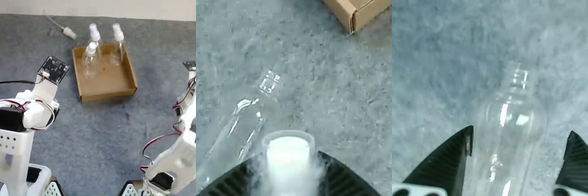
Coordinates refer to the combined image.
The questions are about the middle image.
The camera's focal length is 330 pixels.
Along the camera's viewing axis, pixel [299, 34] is 25.9 cm out.
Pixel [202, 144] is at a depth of 26.5 cm.
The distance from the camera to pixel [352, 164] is 24.5 cm.
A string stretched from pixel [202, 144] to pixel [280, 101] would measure 7.3 cm.
